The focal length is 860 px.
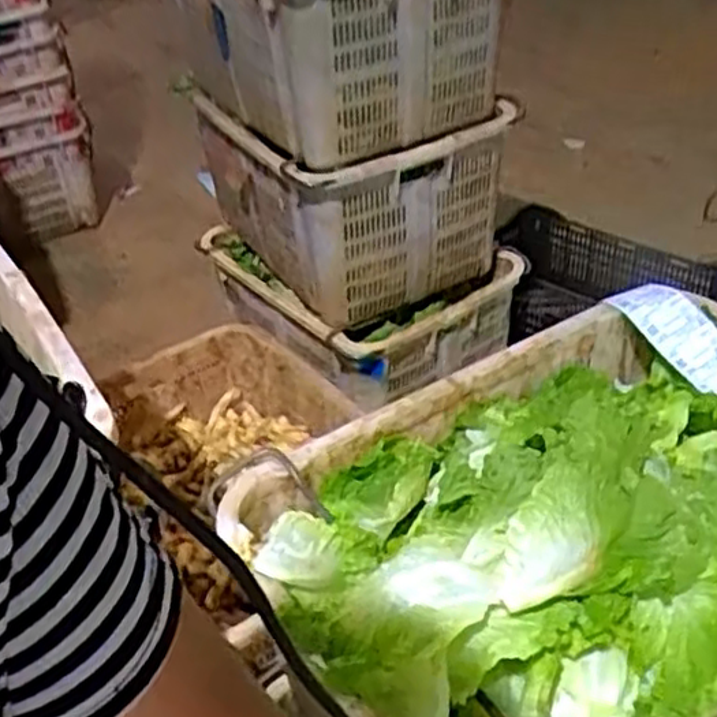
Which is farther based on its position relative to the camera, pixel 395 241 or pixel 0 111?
pixel 0 111

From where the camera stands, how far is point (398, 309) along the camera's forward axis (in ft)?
5.551

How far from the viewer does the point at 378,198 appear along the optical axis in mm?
1513

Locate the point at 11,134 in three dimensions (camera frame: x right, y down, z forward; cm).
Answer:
(-102.2, -66.0, 250.0)

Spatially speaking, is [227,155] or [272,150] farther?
[227,155]

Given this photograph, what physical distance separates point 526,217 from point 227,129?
0.818 meters

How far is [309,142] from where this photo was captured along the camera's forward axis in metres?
1.420

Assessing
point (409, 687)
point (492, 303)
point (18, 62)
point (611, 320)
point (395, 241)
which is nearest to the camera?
point (409, 687)

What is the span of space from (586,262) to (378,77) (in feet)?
3.283

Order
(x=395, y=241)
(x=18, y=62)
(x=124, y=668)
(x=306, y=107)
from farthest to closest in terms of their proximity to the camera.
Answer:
1. (x=18, y=62)
2. (x=395, y=241)
3. (x=306, y=107)
4. (x=124, y=668)

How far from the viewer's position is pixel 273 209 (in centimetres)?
161.3

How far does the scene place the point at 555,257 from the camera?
2193 mm

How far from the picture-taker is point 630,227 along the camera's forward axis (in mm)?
2832

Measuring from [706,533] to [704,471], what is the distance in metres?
0.096

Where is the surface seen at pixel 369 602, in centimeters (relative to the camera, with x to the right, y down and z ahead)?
(0.9, 20.1, 70.6)

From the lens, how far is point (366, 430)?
922mm

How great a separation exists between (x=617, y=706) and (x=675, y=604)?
0.103m

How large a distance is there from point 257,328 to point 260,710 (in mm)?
1494

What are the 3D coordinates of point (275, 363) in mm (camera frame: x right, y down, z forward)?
(-160, 11, 1645)

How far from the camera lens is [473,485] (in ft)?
2.610

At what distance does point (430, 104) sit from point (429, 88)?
2.45 inches

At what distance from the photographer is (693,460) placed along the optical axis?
0.869m

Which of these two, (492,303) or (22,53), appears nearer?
(492,303)
